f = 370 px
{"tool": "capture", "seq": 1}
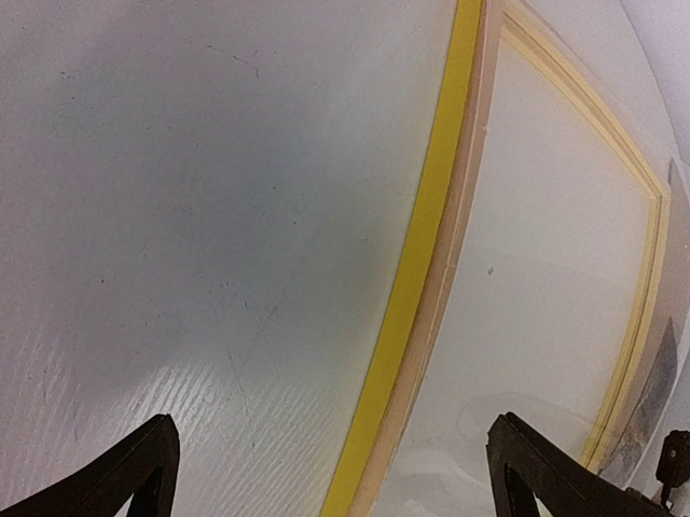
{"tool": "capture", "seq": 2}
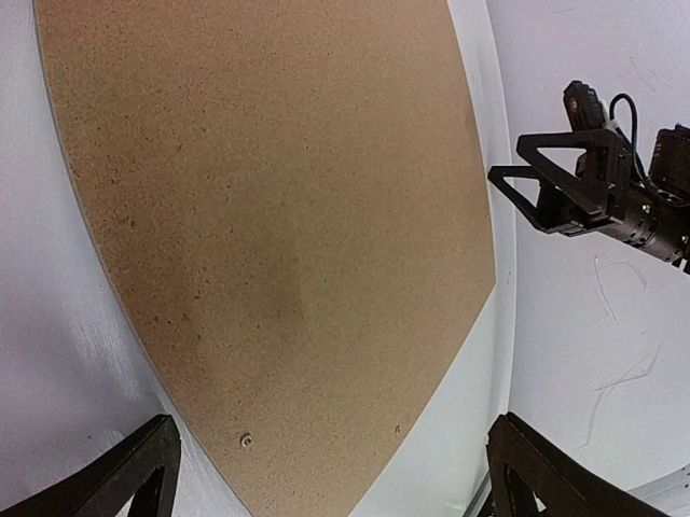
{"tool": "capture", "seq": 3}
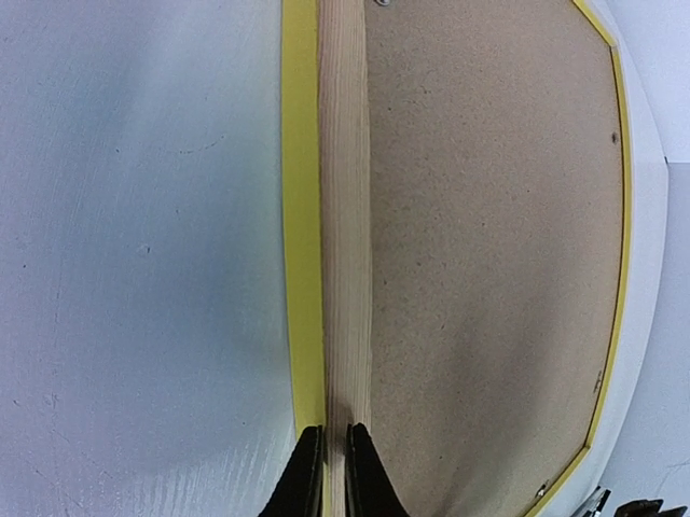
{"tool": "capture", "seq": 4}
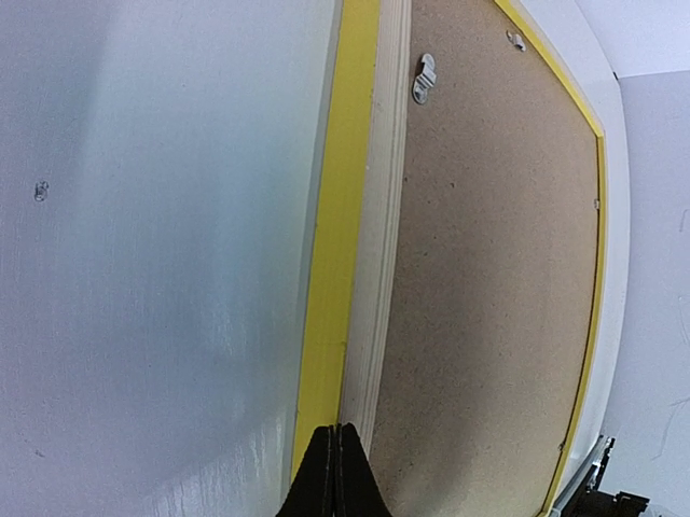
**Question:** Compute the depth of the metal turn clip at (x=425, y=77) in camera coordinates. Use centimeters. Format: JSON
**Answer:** {"estimate_cm": 12.7}

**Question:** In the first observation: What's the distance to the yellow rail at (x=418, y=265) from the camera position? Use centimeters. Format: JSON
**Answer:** {"estimate_cm": 15.9}

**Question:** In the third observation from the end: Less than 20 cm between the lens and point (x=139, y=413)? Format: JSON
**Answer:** {"estimate": true}

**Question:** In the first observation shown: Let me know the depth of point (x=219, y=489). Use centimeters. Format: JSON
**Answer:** {"estimate_cm": 13.5}

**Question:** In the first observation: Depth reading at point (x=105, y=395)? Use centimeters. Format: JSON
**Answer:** {"estimate_cm": 11.3}

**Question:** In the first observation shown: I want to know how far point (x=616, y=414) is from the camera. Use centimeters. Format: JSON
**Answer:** {"estimate_cm": 31.9}

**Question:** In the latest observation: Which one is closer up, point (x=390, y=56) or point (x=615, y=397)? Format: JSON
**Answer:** {"estimate": "point (x=390, y=56)"}

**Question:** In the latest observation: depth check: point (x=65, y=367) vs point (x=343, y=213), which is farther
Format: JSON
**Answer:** {"estimate": "point (x=343, y=213)"}

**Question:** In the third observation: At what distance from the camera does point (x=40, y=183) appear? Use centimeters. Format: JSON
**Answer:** {"estimate_cm": 6.4}

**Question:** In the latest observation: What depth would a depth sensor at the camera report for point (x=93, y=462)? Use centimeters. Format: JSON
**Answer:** {"estimate_cm": 6.9}

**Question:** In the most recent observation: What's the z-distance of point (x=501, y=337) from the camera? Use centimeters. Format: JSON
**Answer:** {"estimate_cm": 17.5}

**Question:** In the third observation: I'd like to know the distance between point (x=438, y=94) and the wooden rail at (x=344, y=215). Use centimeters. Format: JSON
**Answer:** {"estimate_cm": 6.2}

